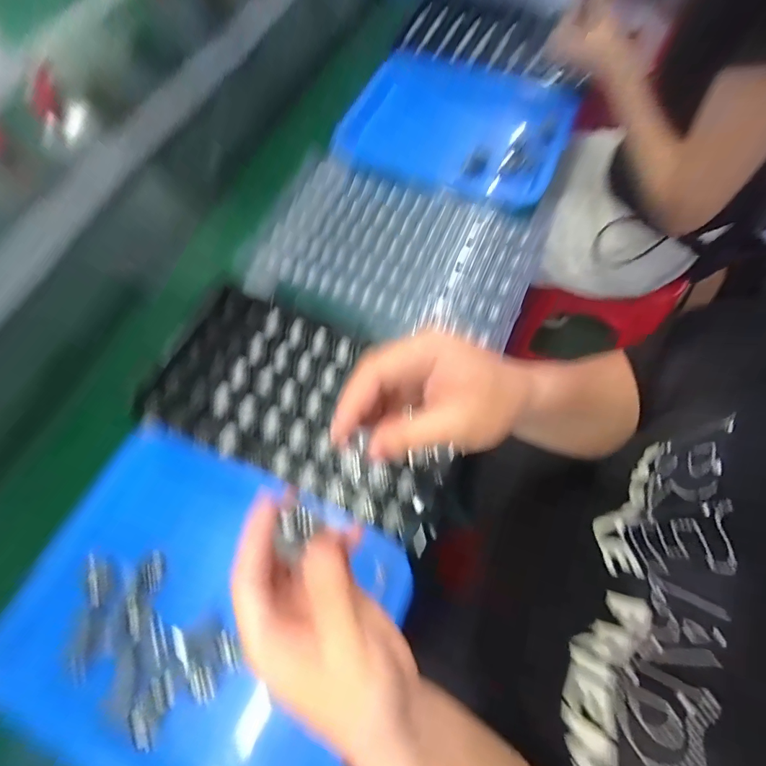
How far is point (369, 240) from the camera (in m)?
0.527
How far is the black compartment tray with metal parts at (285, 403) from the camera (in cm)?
46.0
